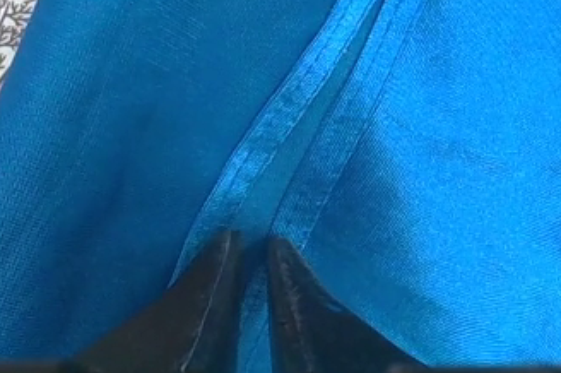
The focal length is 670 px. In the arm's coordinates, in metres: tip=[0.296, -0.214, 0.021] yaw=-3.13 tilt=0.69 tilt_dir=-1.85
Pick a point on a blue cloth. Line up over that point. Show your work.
Blue cloth: at (460, 21)
Spot straight below the gripper: (252, 249)
Error right in the picture ≈ 0.047 m
Error up in the picture ≈ 0.049 m
Picture right, in the arm's axes = (cos(yaw), sin(yaw)) = (cos(-3.13), sin(-3.13)) = (-1.000, -0.012)
Picture up, in the arm's axes = (-sin(yaw), cos(yaw)) = (0.012, -1.000)
Move = error right × picture right + error up × picture up = 0.047 × (-1.000, -0.012) + 0.049 × (0.012, -1.000) = (-0.046, -0.050) m
New position = tip + move = (0.296, -0.214) + (-0.046, -0.050) = (0.250, -0.264) m
Distance to move = √((-0.046)² + (-0.050)²) = 0.068 m
Lined up before the move (within 0.02 m)? 0.068 ≥ 0.02, so no
